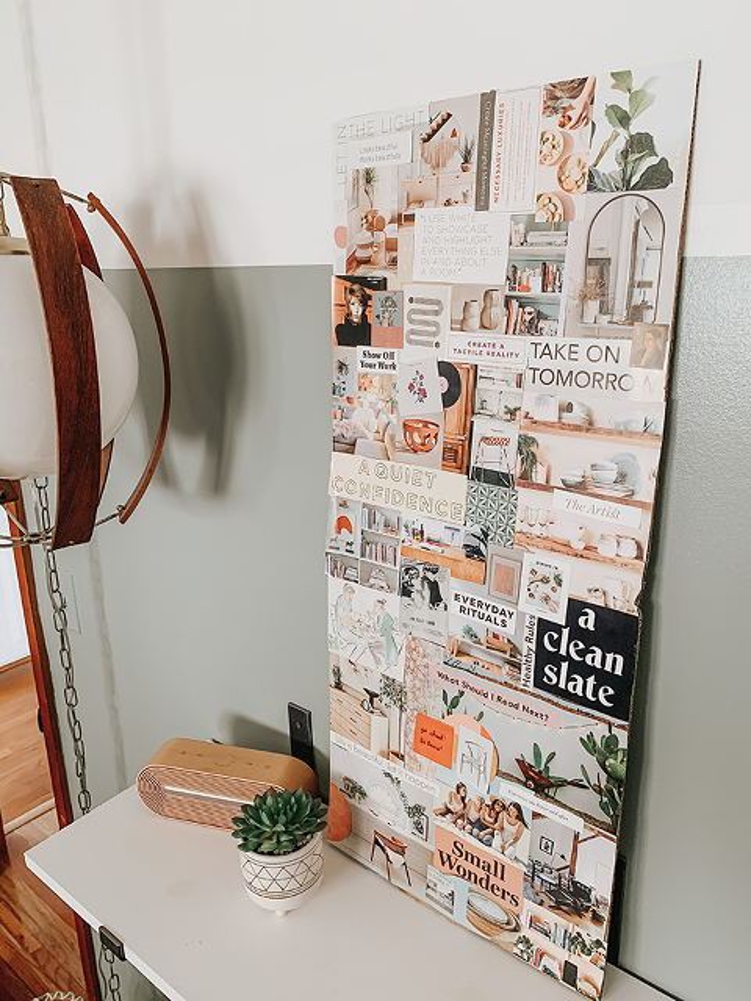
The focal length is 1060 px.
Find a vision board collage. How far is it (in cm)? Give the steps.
Position in the image: (501, 488)
Opposite edges: (476, 932), (526, 88)
Apparent size = √((526 − 476)² + (932 − 88)²) = 845 px
Physical size ≈ 75.7 cm
Distance from the camera = focal length × physical size ÷ apparent size = 1060 × 75.7 ÷ 845 = 95.0 cm
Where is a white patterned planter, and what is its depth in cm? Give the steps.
Position in the image: (283, 876)
Opposite edges: (246, 889), (323, 862)
Apparent size = √((323 − 246)² + (889 − 862)²) = 82 px
Physical size ≈ 7.9 cm
Distance from the camera = focal length × physical size ÷ apparent size = 1060 × 7.9 ÷ 82 = 102.1 cm
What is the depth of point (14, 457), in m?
0.99
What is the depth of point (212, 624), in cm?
130.6
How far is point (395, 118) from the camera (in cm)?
94.5
